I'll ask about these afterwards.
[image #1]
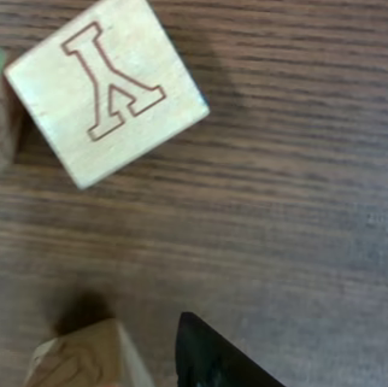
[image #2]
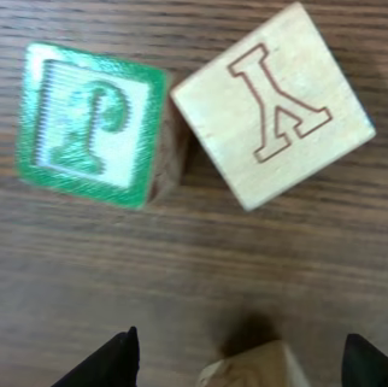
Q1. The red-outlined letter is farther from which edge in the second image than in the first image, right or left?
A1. left

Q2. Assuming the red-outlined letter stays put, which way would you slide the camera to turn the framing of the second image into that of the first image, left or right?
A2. right

